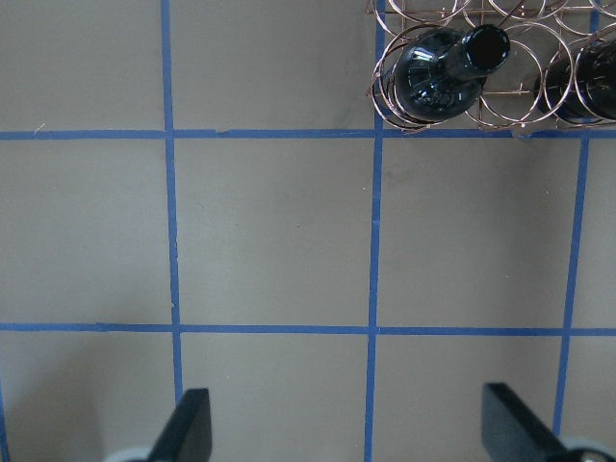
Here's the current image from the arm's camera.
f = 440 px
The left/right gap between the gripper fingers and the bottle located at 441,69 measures 80 mm to the right.
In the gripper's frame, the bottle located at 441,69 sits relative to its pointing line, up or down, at 158 mm up.
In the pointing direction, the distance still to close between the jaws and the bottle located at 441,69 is 168 mm.
